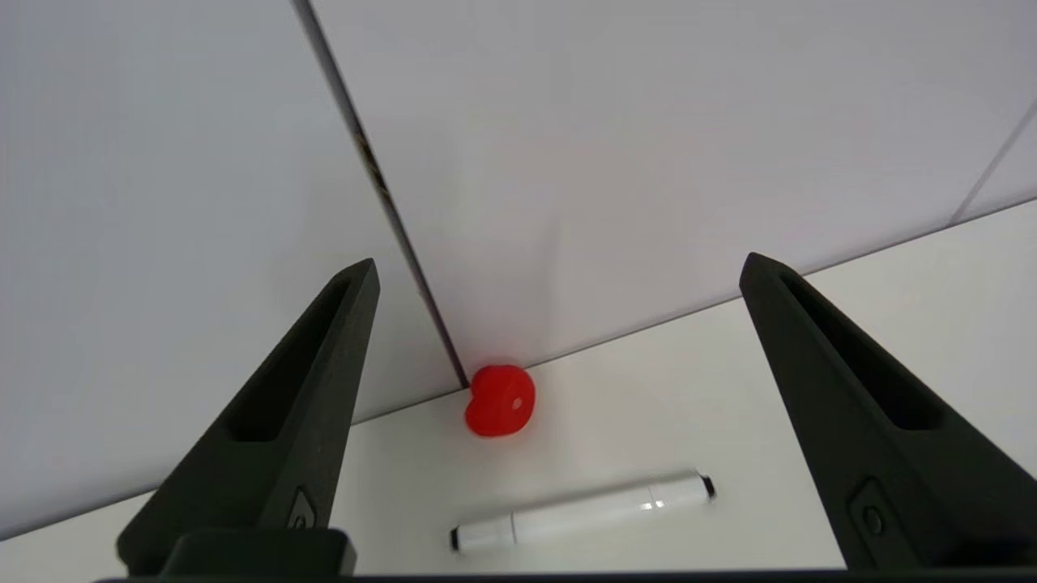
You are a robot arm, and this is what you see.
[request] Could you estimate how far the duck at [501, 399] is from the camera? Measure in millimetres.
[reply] 344 millimetres.
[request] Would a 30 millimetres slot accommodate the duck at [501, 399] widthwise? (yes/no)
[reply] No.
